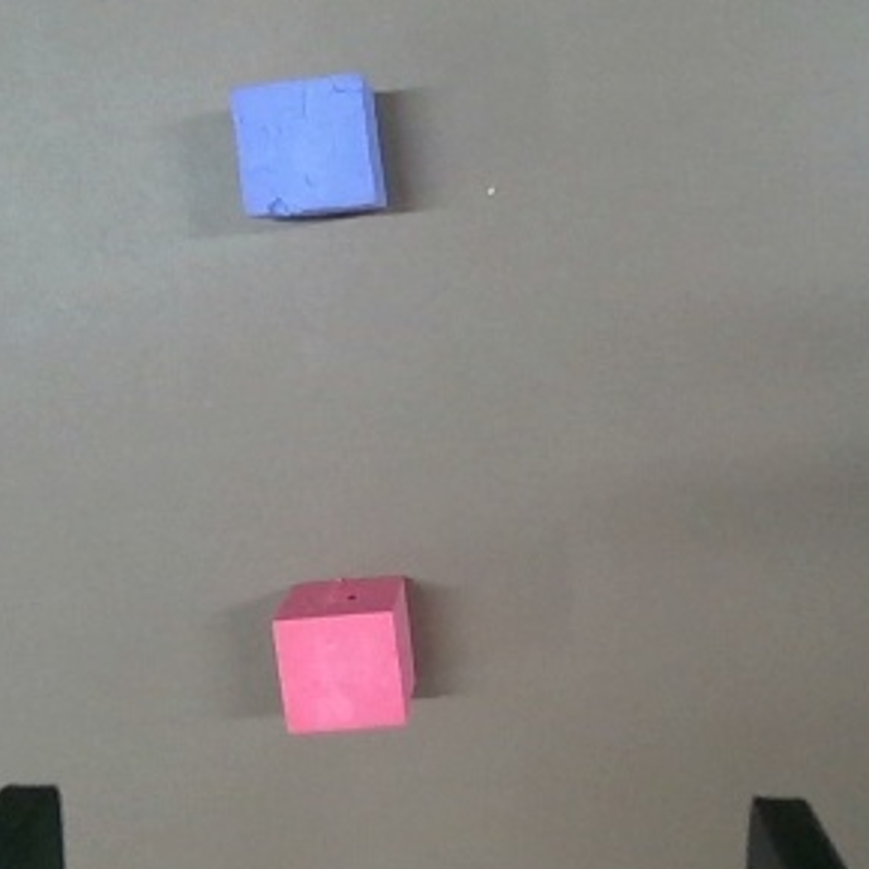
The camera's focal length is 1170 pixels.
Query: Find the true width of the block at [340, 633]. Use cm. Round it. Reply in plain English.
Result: The block at [340, 633] is roughly 6cm across.
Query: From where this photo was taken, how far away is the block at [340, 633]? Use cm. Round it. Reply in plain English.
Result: The distance from the camera to the block at [340, 633] is 56cm.
